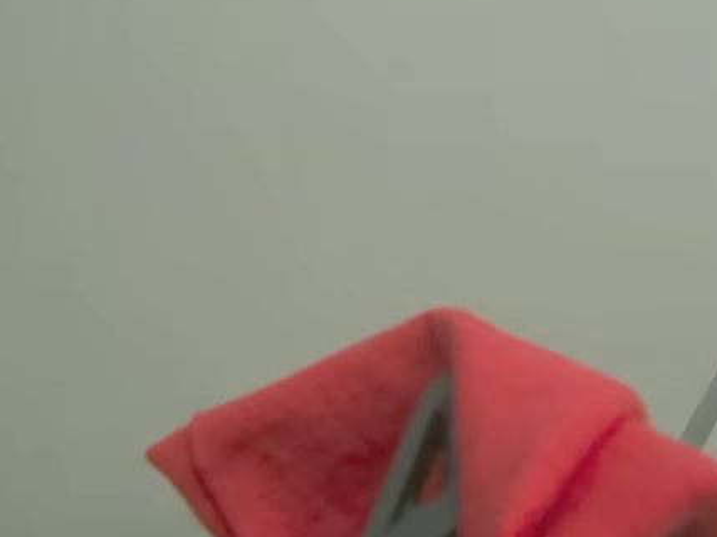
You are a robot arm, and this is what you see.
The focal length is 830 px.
distance from camera to the plain white wall at 225,98 = 24.3 in
pixel 252,296 depth estimate = 27.3 in
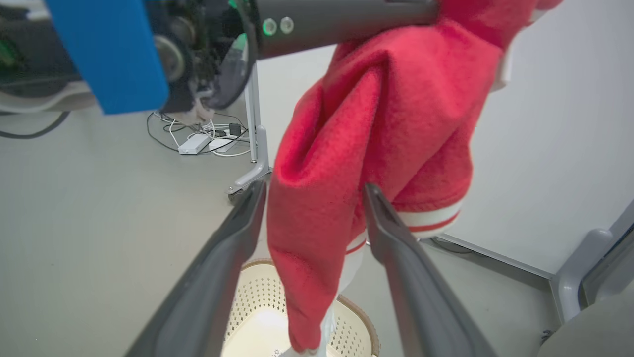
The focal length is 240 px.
distance from camera to the basket at 258,298 = 21.1 in
the hanging cloth at 396,99 depth estimate = 3.3 in
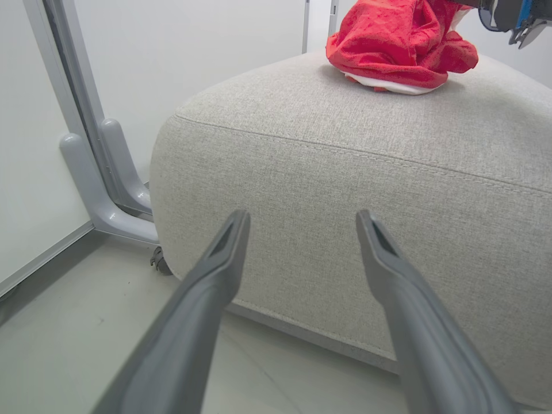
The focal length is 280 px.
distance from camera to the grey frame leg at 93,173 = 21.9 in
pixel 198,244 depth estimate = 13.4 in
